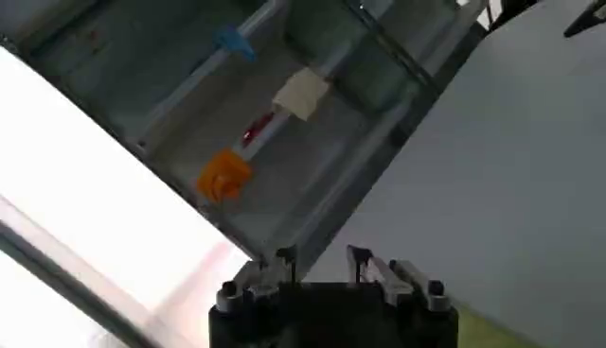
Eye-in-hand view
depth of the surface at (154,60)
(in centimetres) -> Roughly 153.1 cm.
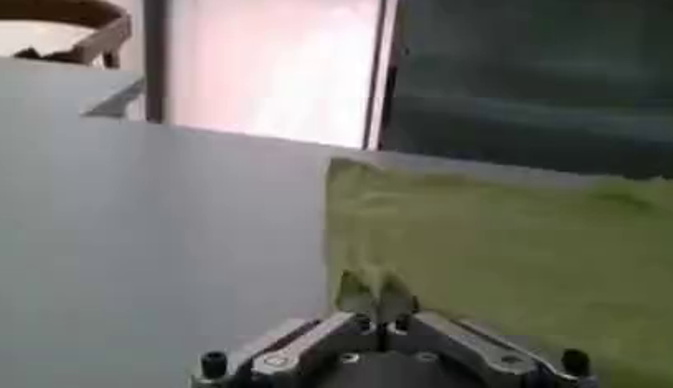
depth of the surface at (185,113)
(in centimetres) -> Roughly 180.0 cm.
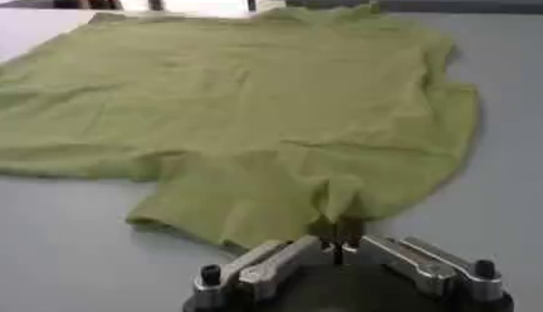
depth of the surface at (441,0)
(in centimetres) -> Roughly 103.8 cm.
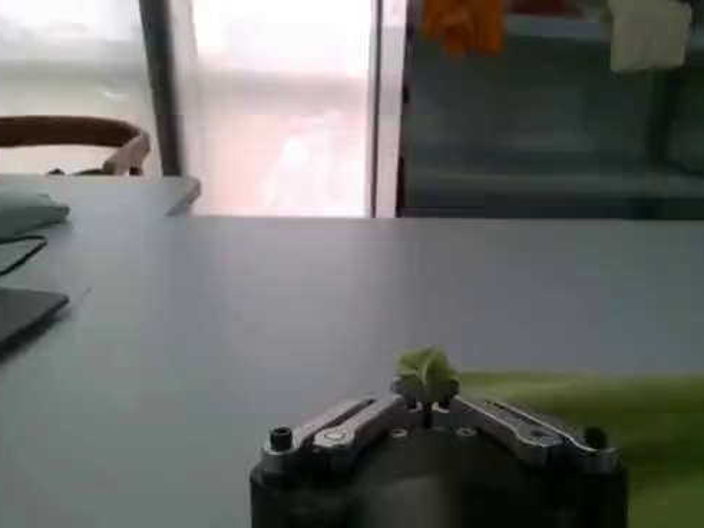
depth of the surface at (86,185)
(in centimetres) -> Roughly 73.0 cm.
